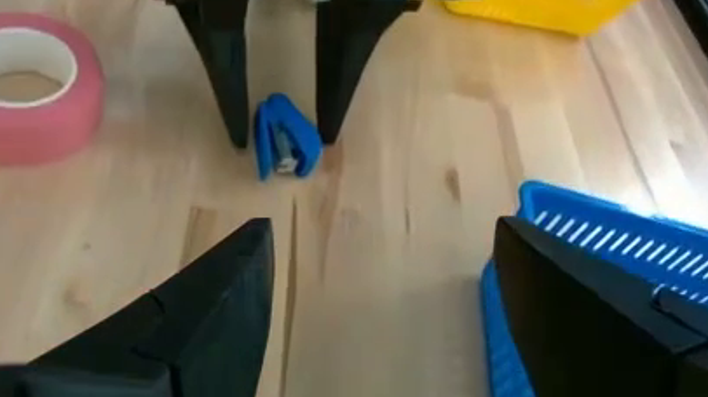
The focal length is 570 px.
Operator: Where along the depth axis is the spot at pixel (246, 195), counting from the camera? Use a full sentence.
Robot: Relative to the camera, the spot at pixel (246, 195) sits at a depth of 248mm.
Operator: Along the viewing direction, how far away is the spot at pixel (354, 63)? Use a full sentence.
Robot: In this image, the depth of the spot at pixel (354, 63) is roughly 259mm.
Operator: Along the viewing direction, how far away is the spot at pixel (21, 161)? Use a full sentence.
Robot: In camera coordinates, the spot at pixel (21, 161) has a depth of 216mm.
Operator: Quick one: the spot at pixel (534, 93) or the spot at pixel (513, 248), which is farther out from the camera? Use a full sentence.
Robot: Of the spot at pixel (513, 248) and the spot at pixel (534, 93), the camera is farther from the spot at pixel (534, 93).
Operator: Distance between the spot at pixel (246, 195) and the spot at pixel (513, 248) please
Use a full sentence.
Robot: Measured in 3D, the distance from the spot at pixel (246, 195) to the spot at pixel (513, 248) is 164mm.
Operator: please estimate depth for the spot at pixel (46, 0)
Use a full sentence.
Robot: The depth at the spot at pixel (46, 0) is 265mm.
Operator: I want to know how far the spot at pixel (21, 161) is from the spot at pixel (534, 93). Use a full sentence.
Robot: Measured point to point, the spot at pixel (21, 161) and the spot at pixel (534, 93) are 292mm apart.
